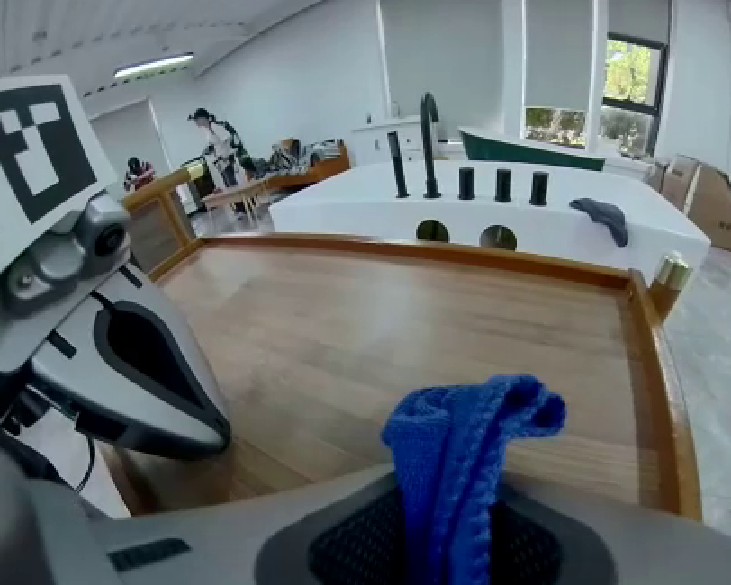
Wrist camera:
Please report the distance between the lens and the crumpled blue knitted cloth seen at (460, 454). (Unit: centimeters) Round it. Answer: Approx. 7 cm.
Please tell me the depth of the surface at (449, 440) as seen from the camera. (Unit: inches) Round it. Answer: Approx. 3 in.
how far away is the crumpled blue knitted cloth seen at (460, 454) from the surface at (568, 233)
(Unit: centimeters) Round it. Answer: Approx. 74 cm.
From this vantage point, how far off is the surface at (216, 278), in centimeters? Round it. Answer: Approx. 37 cm.
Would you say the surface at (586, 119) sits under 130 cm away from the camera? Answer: No.
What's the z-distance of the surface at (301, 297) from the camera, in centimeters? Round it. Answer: Approx. 26 cm.
